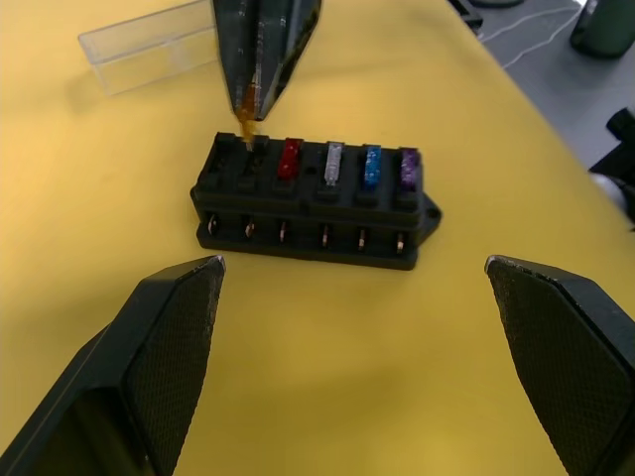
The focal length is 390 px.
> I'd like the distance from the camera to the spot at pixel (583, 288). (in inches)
Close to 2.8 in.
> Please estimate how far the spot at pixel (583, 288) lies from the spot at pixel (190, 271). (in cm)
7.8 cm
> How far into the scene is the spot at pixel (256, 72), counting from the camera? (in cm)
Close to 12.9 cm.
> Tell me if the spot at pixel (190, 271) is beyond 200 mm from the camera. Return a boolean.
false
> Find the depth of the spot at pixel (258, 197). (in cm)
Estimated at 15.7 cm.
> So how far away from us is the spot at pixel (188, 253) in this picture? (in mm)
180 mm or so.
